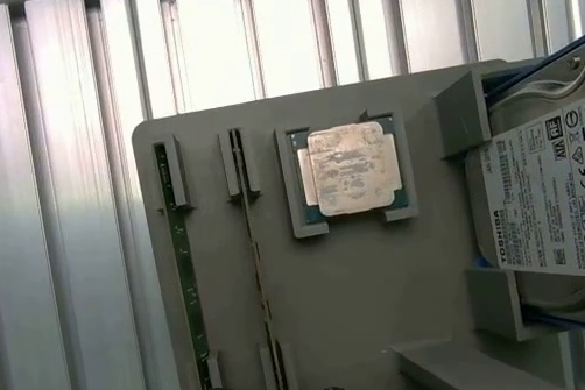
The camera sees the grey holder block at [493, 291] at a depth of 8.7 inches.
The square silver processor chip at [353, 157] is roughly 1.7 inches across.
